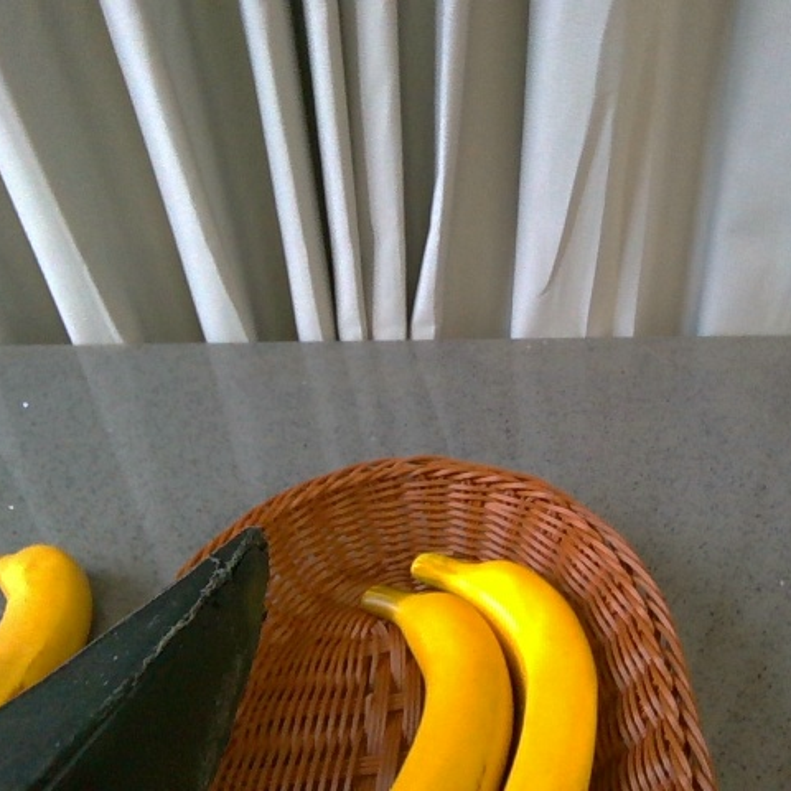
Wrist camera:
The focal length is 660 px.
Is the wicker basket at <333, 696> at a distance of less than 22 inches from the tips of the gripper fingers? True or false?
True
Is the banana at <45, 625> at a distance of less than 5.4 inches from the tips of the gripper fingers? True or false?
False
